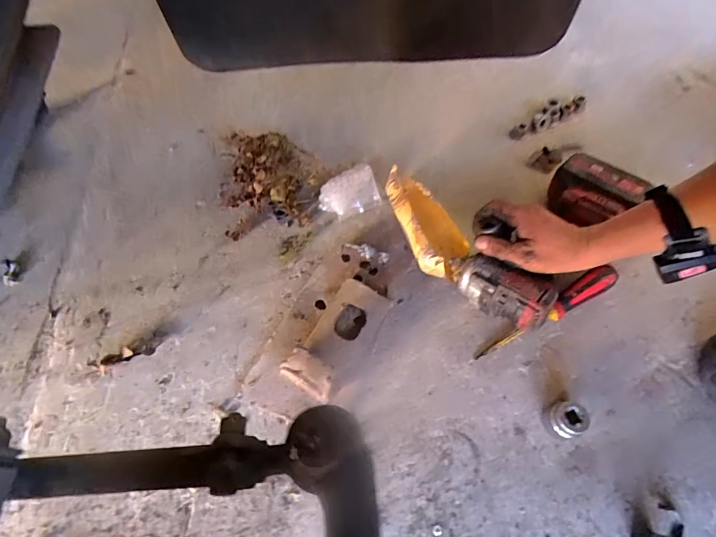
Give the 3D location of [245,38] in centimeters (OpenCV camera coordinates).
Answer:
(-10.5, -21.4, 36.2)

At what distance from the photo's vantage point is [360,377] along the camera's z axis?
0.502 meters

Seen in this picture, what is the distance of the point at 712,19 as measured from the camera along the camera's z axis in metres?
0.938

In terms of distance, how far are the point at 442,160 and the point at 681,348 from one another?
42.1cm

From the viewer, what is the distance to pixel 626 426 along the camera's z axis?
454 millimetres

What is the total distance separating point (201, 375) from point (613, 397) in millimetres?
518

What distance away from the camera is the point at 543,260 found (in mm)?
452

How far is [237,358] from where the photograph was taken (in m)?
0.529

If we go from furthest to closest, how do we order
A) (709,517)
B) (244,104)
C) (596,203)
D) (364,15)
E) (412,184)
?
(244,104) > (412,184) > (596,203) > (709,517) > (364,15)

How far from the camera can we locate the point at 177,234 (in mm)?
619

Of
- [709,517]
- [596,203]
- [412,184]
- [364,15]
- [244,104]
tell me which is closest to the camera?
[364,15]

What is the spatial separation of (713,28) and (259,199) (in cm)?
117.5

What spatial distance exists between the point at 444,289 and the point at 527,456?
22.6 centimetres

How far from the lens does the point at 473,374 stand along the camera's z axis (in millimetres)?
492

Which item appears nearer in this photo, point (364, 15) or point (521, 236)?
point (364, 15)

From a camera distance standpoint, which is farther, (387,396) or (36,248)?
(36,248)

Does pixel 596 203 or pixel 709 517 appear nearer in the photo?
pixel 709 517

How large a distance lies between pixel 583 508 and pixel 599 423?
9.5 cm

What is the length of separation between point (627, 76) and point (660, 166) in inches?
7.79

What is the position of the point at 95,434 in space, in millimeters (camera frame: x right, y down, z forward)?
(-332, 209, 493)

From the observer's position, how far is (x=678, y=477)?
0.427m

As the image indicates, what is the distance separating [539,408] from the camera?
46.8 cm

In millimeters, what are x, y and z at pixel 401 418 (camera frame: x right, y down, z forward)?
(54, 184, 477)
